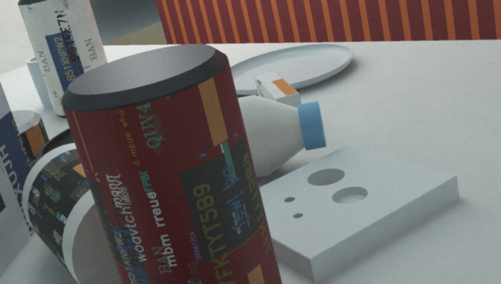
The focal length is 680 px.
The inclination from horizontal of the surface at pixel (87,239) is 90°.
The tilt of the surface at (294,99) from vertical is 0°.
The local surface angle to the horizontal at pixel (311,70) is 0°.
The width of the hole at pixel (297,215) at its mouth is 0.5 centimeters.
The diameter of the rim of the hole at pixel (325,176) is 2.2 centimeters.
